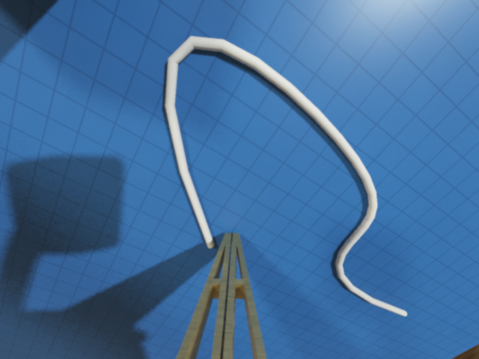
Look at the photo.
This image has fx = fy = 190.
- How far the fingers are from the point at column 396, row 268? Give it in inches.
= 4.0
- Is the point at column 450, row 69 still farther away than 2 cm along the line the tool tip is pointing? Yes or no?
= no
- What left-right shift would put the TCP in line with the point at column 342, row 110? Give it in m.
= 0.045 right
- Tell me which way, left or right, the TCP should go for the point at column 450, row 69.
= right
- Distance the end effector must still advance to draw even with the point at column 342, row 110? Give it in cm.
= 0.5
